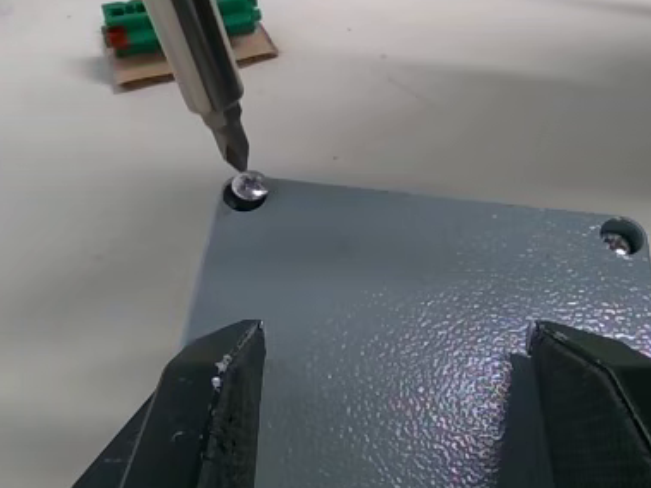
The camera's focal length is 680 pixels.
The point at (316, 212) closer than 0.08 meters to the lens? (Y/N)
N
Where along the depth axis is the point at (365, 129), counting from the camera?
Its depth is about 0.206 meters.
Give an estimate of the distance between the point at (365, 129) and the point at (629, 258).
I get 0.106 meters.
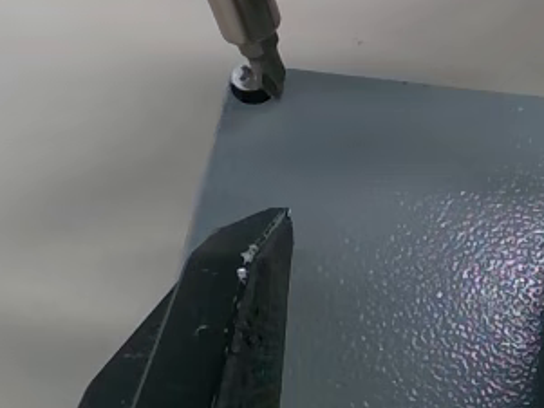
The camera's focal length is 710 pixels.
The point at (290, 107) closer than 0.08 meters to the lens? (Y/N)
N
Where along the depth axis is the point at (420, 33), counting from the camera?
Its depth is about 0.193 meters.
Give an estimate of the distance between the point at (449, 264) and the point at (290, 107).
I get 0.035 meters.
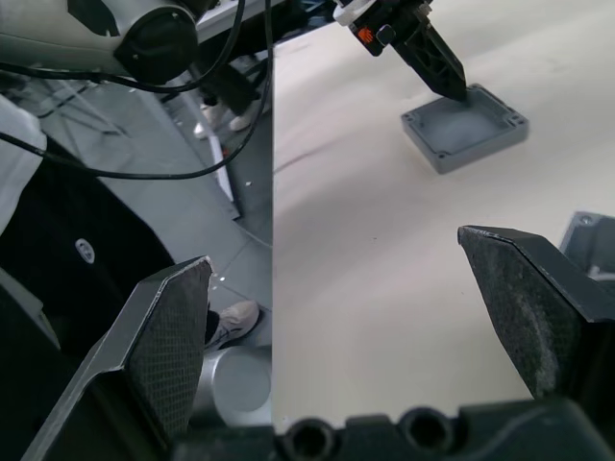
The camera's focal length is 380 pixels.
The point at (372, 50) closer than 0.2 meters to the lens? (Y/N)
N
Where along the depth axis is the point at (534, 241), counting from the camera?
Its depth is about 0.078 meters.
Give an estimate of the distance between the point at (28, 53) and the point at (117, 371).
I get 0.288 meters.
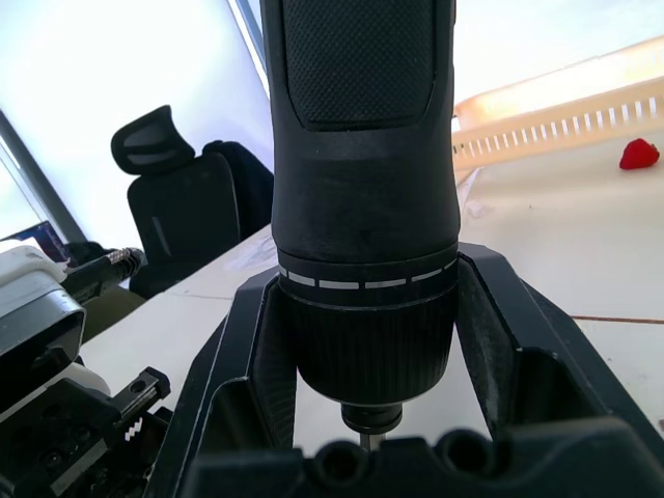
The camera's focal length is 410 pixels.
The point at (412, 177) closer than 0.04 meters to the lens? (Y/N)
N
Where along the depth axis is the point at (655, 328), counting from the camera?
Its depth is about 0.202 meters.
Give an estimate of the distance between the point at (116, 470) and the point at (71, 446).
I get 0.028 meters.
